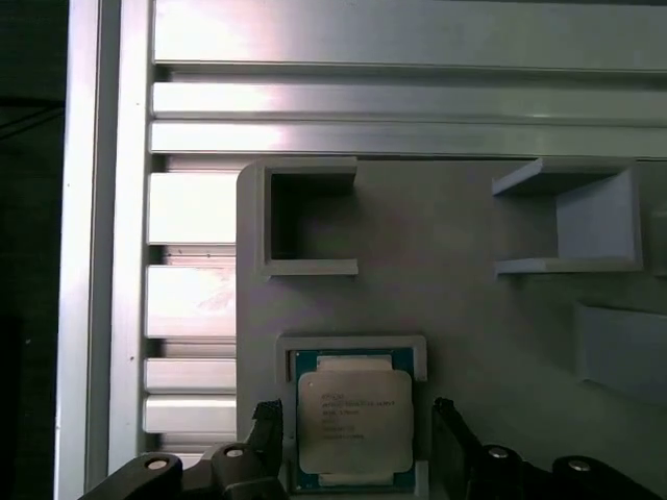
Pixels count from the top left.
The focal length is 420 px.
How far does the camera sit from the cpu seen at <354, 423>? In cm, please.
about 15.3 cm
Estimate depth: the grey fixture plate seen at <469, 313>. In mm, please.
about 171 mm
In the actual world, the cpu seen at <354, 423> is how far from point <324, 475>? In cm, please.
about 2.4 cm
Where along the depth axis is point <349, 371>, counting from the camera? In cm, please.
about 15.5 cm
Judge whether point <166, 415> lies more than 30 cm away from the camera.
no
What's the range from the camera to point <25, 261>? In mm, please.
about 1008 mm
